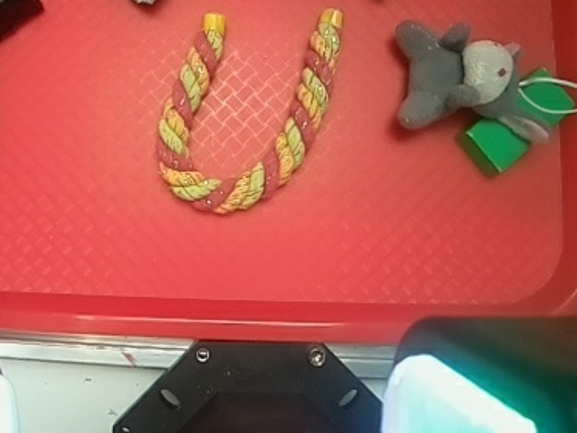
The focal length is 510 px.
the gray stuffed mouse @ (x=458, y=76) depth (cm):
27.8
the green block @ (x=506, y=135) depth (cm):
29.3
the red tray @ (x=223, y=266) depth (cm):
27.5
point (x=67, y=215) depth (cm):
26.2
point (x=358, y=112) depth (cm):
28.9
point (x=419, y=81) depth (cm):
27.7
